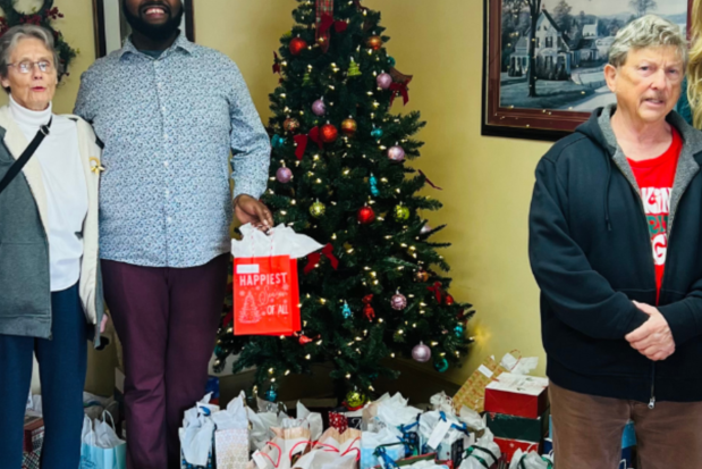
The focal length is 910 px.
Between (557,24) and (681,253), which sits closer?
(681,253)

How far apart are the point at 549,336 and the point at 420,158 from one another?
203cm

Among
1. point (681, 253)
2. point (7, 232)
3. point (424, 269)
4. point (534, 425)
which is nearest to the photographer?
point (681, 253)

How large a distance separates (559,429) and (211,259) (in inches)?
47.1

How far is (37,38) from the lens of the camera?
8.19ft

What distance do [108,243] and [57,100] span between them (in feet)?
3.88

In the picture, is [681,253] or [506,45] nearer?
[681,253]

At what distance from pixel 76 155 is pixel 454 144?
176cm

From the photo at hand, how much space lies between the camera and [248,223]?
282 cm

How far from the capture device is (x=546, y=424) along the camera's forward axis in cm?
303

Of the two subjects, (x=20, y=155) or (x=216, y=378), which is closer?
(x=20, y=155)

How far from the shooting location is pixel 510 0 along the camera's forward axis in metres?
3.48

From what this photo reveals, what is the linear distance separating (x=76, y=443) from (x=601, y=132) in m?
1.78

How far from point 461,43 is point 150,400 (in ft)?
6.31

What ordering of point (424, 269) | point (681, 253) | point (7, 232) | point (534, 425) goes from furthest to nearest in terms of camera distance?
point (424, 269) → point (534, 425) → point (7, 232) → point (681, 253)

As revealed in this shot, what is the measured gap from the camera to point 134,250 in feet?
8.85

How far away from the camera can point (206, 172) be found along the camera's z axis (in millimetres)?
2746

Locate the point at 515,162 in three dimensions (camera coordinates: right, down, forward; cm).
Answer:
(65, -28, 356)

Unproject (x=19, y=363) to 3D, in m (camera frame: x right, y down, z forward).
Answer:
(-0.92, 0.36, 2.56)

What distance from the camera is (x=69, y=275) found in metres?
2.56

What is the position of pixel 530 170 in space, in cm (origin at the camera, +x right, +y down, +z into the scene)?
(70, -25, 351)

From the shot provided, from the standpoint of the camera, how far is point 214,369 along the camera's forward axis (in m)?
3.57

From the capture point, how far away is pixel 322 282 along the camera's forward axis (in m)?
3.37
